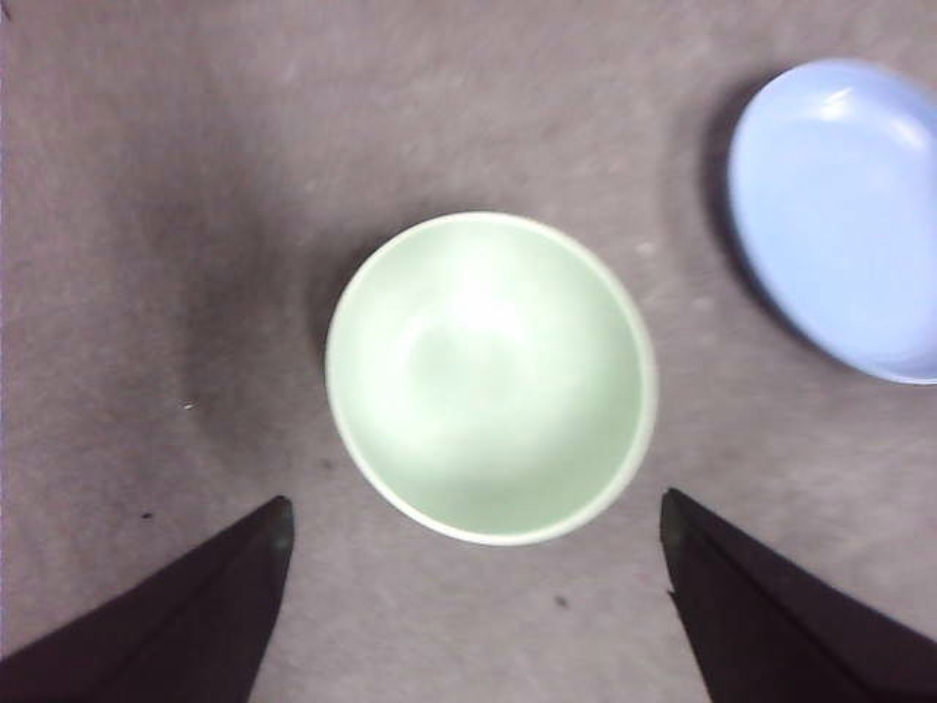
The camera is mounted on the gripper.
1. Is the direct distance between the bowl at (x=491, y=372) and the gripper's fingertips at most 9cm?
nope
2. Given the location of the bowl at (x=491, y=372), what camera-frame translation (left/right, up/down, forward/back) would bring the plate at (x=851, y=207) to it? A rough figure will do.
22cm left, 10cm down, 8cm back
